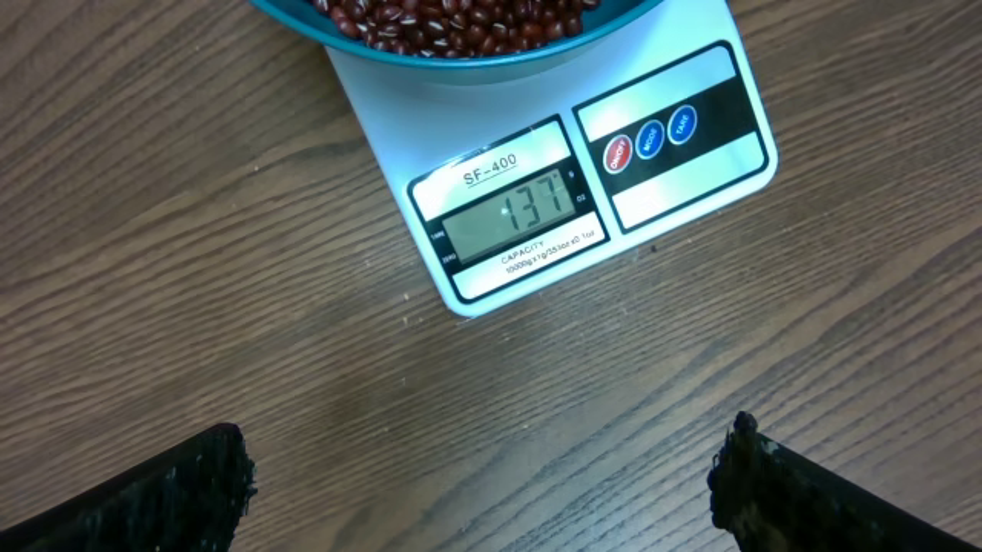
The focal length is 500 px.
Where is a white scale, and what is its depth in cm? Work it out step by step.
Location: (550, 166)
Edge pixels: (392, 188), (740, 39)
Size in the image = √((740 − 392)² + (188 − 39)²) = 379 px
Actual size ≈ 15.2 cm
Depth = focal length × actual size / size in the image = 500 × 15.2 / 379 = 20.1 cm
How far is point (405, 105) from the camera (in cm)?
19.9
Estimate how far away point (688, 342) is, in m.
0.226
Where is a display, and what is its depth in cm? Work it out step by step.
Location: (527, 207)
Edge pixels: (451, 241), (566, 190)
Size in the image = √((566 − 451)² + (241 − 190)²) = 126 px
Actual size ≈ 5.2 cm
Depth = focal length × actual size / size in the image = 500 × 5.2 / 126 = 20.6 cm
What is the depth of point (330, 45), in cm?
11.9
